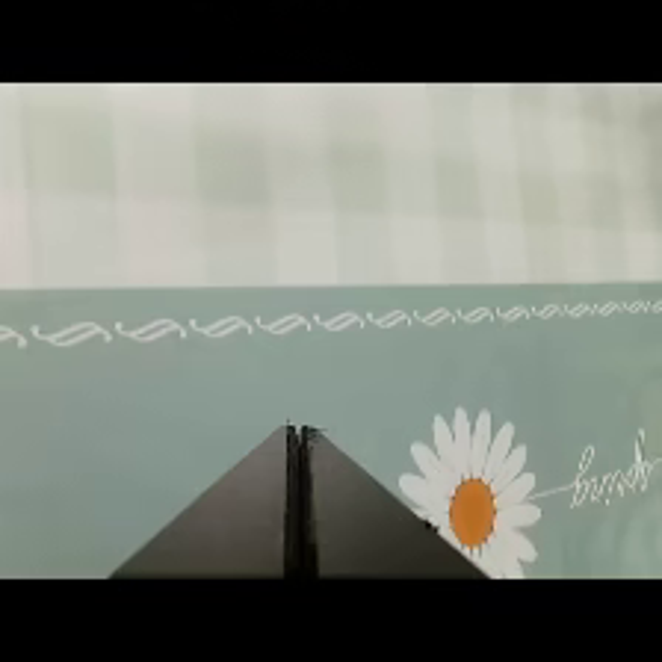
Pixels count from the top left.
What's the depth to point (78,276) in millimeters? Digits only.
300
Guess how far point (119,444) is from the lens. Give it in millimeters. Digits only.
303
what depth is point (178,267) at
Give it in millimeters. Digits only.
327
Find the distance between point (326,270) and the camera. Give it in millimeters. Digits only.
377
